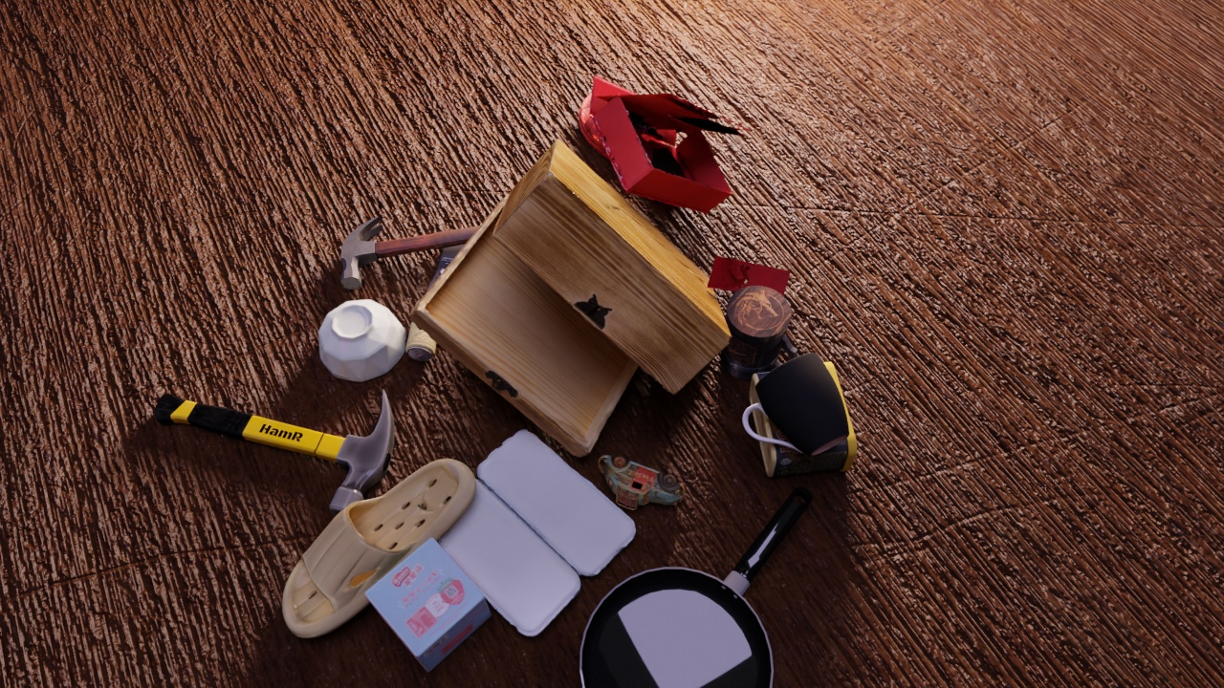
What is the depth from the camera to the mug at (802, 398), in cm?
101.8
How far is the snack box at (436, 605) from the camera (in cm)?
96.1
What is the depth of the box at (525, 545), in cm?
103.6
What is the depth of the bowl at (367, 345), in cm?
117.3
